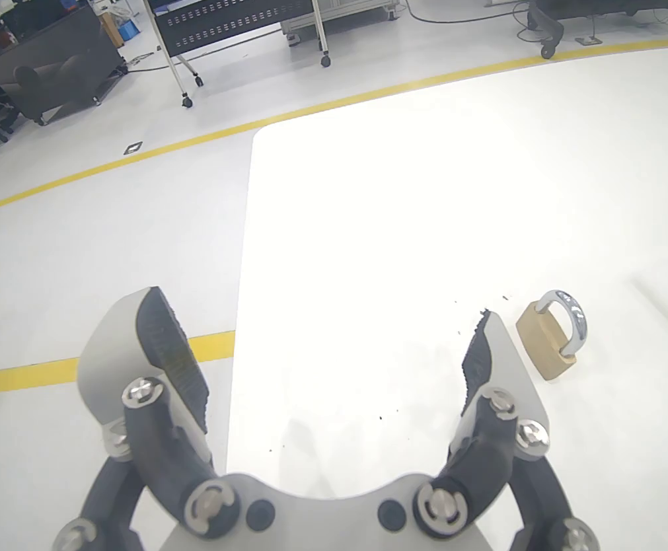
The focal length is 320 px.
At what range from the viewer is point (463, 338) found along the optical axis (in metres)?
0.233

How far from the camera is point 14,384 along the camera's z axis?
1.125 m

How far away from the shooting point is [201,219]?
58.96 inches

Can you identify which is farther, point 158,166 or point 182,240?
point 158,166

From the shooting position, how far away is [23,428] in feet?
3.317

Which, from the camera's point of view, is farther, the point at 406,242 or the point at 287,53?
the point at 287,53

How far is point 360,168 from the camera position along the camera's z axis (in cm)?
38.6

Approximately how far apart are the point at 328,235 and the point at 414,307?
12.0 centimetres

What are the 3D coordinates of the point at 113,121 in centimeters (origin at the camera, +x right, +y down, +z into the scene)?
(-178.7, -125.1, 254.4)

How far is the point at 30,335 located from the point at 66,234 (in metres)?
0.642

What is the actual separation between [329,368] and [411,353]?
6.4 centimetres

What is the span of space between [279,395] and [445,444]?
0.121 meters

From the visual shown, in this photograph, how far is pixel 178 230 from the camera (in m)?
1.477

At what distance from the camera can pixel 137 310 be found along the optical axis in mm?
97

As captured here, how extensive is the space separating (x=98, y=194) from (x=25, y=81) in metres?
1.641

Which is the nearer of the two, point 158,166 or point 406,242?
point 406,242

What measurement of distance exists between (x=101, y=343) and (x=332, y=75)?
99.18 inches

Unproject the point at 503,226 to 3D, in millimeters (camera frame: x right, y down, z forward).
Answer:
(155, -44, 290)

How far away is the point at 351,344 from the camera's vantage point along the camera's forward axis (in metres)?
0.248

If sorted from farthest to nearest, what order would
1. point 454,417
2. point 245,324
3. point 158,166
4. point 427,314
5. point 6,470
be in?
point 158,166 → point 6,470 → point 245,324 → point 427,314 → point 454,417

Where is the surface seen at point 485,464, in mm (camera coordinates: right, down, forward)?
(33, 41, 65)

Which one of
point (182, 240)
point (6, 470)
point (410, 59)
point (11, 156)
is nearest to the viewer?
point (6, 470)

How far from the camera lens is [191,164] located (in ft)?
6.009
